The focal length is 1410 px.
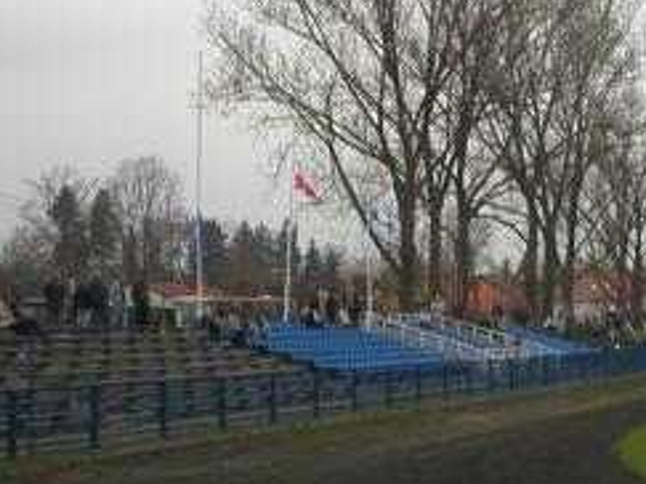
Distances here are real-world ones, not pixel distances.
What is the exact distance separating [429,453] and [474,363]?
19439 mm

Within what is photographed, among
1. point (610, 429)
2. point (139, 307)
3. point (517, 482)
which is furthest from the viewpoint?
point (139, 307)

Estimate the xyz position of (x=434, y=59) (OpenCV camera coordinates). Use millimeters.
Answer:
(3947, -6422, 49775)

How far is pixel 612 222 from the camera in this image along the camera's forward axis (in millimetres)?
77811

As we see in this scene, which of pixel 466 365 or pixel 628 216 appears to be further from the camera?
pixel 628 216

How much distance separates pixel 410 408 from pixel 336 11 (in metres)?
17.2

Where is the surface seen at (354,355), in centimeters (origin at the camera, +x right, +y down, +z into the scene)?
(101, 354, 4427)

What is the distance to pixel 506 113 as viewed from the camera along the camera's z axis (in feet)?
175

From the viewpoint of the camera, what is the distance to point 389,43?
163ft

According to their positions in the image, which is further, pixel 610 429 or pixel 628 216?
pixel 628 216

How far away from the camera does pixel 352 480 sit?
21.0 meters

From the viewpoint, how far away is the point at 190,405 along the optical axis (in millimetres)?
28724

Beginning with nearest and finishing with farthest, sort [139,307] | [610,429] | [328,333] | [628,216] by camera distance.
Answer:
[610,429], [139,307], [328,333], [628,216]

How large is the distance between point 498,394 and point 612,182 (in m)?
30.3

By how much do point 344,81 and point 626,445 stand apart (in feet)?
85.5

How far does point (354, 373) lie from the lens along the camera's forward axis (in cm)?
3583

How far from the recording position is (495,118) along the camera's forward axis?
5443cm

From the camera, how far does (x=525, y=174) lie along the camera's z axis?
6005cm

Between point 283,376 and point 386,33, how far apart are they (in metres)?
18.4

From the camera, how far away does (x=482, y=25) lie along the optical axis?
49.3 m

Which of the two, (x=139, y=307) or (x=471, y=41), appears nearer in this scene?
(x=139, y=307)

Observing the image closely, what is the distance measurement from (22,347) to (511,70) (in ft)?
82.7

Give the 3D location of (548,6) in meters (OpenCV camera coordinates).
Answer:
(8.11, -8.47, 50.34)
